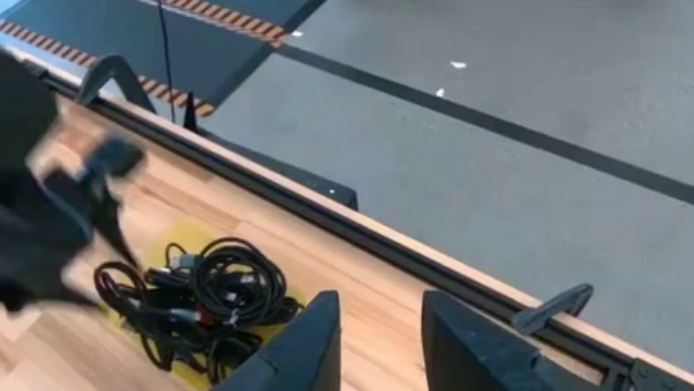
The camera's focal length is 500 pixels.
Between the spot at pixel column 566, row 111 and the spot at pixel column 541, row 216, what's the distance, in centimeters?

~49.9 centimeters

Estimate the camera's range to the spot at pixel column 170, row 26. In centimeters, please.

The depth is 243.7 centimeters.

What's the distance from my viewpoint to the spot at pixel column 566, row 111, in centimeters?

It's 186.4 centimeters away.

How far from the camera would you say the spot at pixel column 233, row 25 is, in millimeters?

Roughly 2394 millimeters from the viewpoint.

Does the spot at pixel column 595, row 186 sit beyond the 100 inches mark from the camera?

Nope.

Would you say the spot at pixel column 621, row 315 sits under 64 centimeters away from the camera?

Nope.

